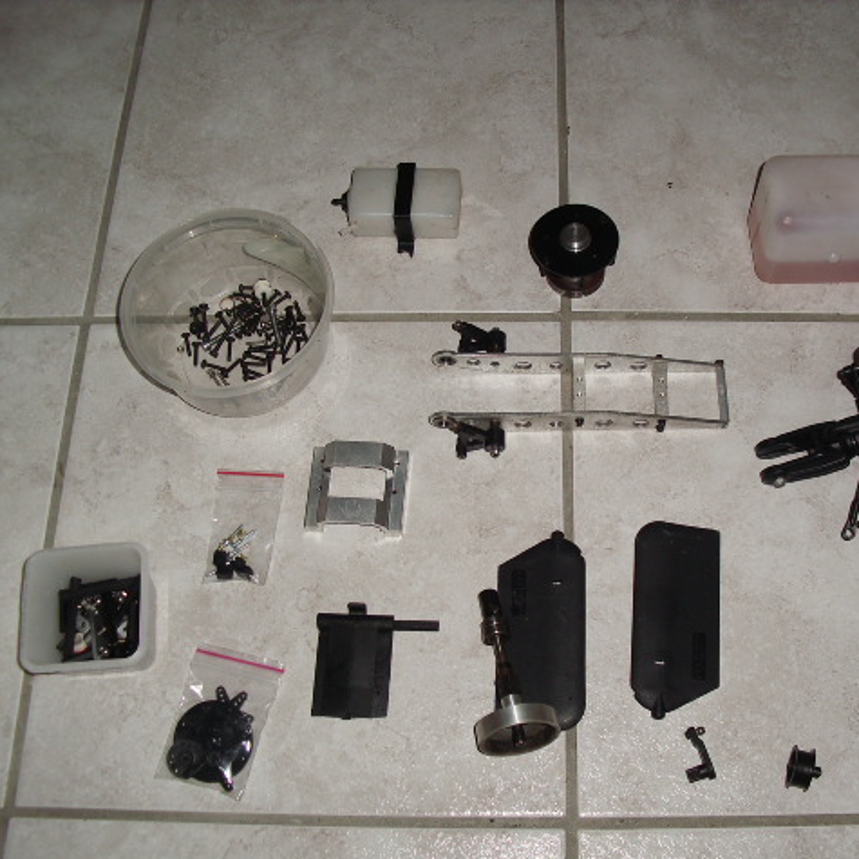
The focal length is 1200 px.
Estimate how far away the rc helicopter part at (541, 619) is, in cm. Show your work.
Opposite edges: (561, 533), (561, 730)
True span ≈ 11.1 cm
Span in the image = 730 - 533 = 197 px
Distance = focal length * true span / span in the image = 1200 * 11.1 / 197 = 67.6 cm
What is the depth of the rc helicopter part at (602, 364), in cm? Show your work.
Opposite edges: (432, 362), (726, 379)
True span ≈ 17.9 cm
Span in the image = sqrt((726 - 432)^2 + (379 - 362)^2) = 294 px
Distance = focal length * true span / span in the image = 1200 * 17.9 / 294 = 73.1 cm
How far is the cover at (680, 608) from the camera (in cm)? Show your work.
Opposite edges: (663, 521), (662, 718)
True span ≈ 11.2 cm
Span in the image = sqrt((663 - 662)^2 + (718 - 521)^2) = 197 px
Distance = focal length * true span / span in the image = 1200 * 11.2 / 197 = 68.2 cm
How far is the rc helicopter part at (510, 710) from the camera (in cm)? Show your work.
Opposite edges: (494, 589), (494, 756)
True span ≈ 9.2 cm
Span in the image = 756 - 589 = 167 px
Distance = focal length * true span / span in the image = 1200 * 9.2 / 167 = 66.1 cm
